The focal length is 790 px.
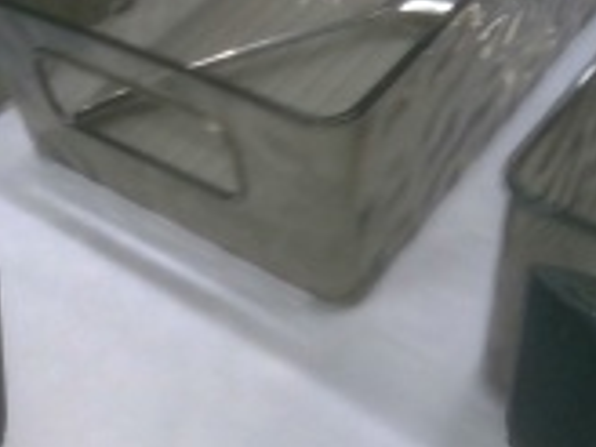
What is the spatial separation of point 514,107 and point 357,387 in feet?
0.399

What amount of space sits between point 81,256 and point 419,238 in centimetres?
11.4

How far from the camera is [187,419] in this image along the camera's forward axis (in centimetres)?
22.5

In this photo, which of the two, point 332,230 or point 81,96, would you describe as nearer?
point 332,230

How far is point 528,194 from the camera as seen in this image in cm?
16.7

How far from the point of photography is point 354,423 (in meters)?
0.221

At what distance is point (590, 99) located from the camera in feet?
0.645

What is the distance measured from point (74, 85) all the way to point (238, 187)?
6.9 cm

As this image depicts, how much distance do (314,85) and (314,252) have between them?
106mm

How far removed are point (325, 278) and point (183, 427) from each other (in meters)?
0.060

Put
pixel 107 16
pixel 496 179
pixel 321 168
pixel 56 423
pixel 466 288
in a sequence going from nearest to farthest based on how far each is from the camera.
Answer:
pixel 321 168, pixel 56 423, pixel 466 288, pixel 496 179, pixel 107 16

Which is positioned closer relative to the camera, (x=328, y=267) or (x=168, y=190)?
(x=328, y=267)

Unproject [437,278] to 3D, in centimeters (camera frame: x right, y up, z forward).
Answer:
(4.2, -1.7, 25.1)

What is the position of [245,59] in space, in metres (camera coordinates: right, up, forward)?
(-0.023, 0.067, 0.330)

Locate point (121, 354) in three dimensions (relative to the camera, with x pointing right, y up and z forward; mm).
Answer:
(-55, -41, 241)

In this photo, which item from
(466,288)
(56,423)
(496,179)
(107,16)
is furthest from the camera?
(107,16)

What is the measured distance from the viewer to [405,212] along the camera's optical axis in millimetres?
244

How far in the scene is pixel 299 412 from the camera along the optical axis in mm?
224

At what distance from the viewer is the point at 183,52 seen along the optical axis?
1.107ft

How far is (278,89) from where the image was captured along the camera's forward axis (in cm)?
31.5

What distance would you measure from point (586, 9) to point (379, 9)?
0.078 m

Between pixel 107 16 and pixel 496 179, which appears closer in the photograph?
pixel 496 179

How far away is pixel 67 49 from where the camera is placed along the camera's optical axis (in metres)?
0.232
